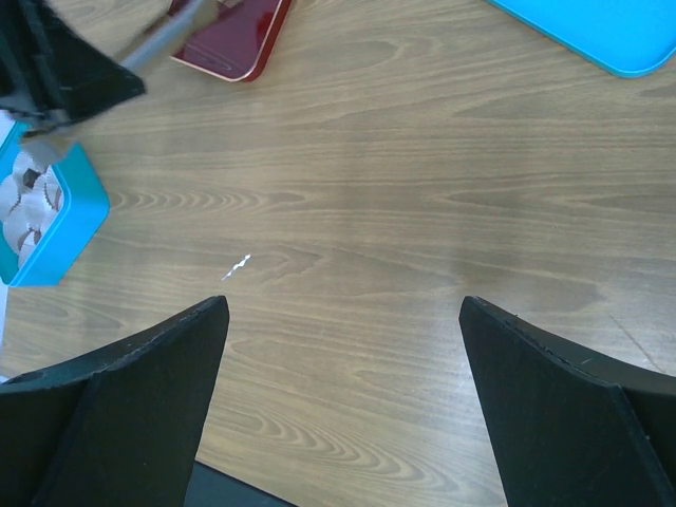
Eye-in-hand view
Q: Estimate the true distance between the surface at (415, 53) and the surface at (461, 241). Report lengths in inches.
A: 7.0
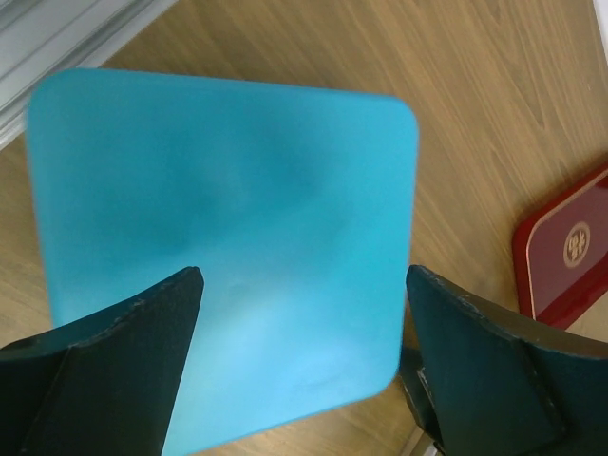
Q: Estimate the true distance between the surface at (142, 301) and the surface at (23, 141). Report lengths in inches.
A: 5.4
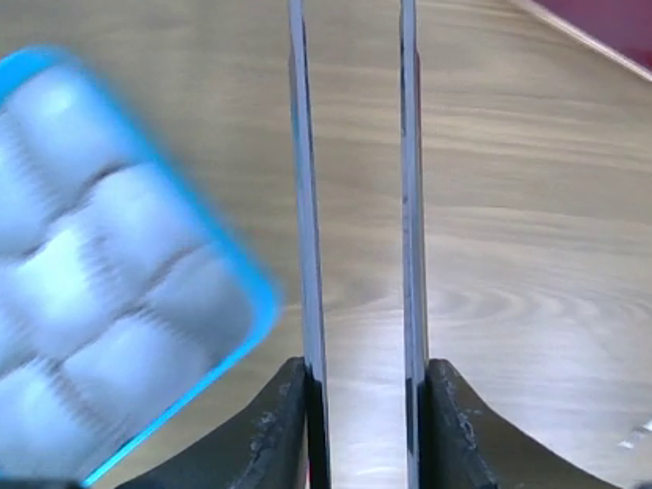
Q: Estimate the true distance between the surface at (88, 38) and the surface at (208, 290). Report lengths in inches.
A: 6.2
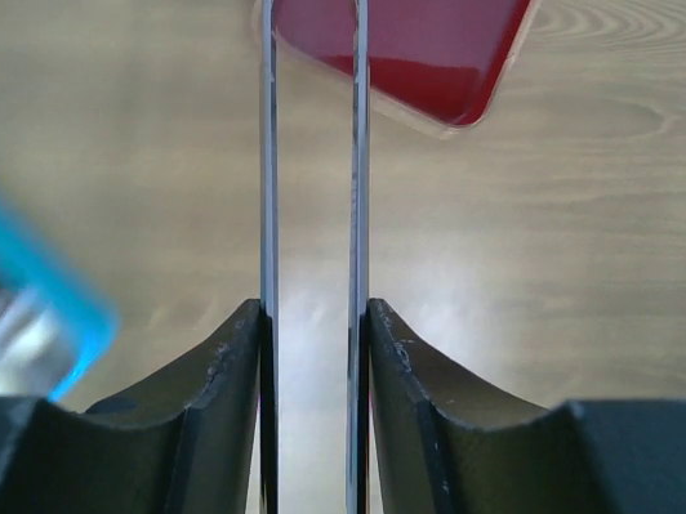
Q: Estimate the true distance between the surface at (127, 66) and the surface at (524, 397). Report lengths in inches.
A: 14.9
